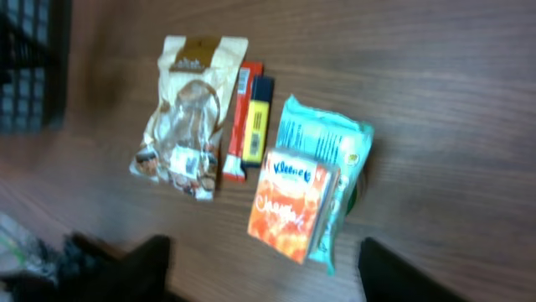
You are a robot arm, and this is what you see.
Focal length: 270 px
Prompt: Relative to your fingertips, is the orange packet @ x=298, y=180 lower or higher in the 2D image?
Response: higher

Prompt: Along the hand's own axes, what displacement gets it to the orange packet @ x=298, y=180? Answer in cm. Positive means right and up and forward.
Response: 2.3, -2.8, 9.4

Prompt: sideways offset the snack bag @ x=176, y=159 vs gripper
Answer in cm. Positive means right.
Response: -12.7

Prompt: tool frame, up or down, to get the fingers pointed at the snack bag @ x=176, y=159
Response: down

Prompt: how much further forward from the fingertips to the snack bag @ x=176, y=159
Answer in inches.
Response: 10.6

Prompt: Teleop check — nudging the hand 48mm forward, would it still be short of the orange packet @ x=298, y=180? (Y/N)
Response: Y

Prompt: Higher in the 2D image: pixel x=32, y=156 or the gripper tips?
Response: pixel x=32, y=156

